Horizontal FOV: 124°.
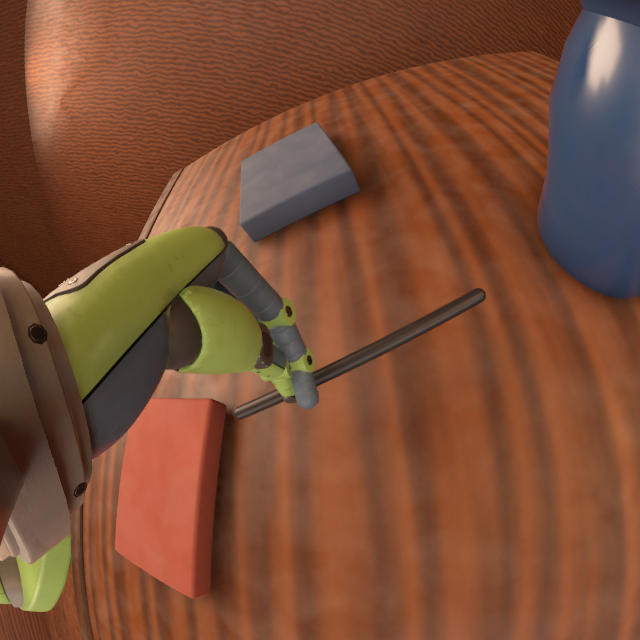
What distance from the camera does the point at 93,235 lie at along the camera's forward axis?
6.440ft

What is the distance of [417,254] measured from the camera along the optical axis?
274mm

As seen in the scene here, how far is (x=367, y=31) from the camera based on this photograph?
3.335 feet

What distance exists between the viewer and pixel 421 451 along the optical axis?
190 mm

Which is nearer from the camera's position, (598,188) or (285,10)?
(598,188)

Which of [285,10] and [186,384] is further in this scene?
[285,10]

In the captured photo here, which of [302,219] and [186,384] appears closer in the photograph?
[186,384]

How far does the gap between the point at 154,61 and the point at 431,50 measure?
154.2cm

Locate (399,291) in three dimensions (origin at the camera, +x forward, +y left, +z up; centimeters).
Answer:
(26.3, -7.2, 2.6)

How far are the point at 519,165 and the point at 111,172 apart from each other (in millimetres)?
2297

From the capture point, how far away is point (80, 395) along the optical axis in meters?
0.042

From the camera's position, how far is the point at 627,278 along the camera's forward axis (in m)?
0.142

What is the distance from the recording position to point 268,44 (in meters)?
1.062

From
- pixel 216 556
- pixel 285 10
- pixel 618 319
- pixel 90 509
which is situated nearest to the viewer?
pixel 618 319

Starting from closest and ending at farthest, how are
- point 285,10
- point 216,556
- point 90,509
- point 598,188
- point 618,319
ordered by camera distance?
point 598,188, point 618,319, point 216,556, point 90,509, point 285,10

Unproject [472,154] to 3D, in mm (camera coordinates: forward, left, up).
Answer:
(314, -202, 219)

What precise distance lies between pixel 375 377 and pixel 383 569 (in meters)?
0.152

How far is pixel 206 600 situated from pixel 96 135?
2.289 m

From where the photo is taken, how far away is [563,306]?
0.617 feet

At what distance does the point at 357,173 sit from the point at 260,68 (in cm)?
145.6

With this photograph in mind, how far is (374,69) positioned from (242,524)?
190.2 centimetres

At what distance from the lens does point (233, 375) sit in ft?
0.963

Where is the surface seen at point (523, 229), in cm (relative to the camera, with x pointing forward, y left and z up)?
(23.6, -20.2, 9.0)
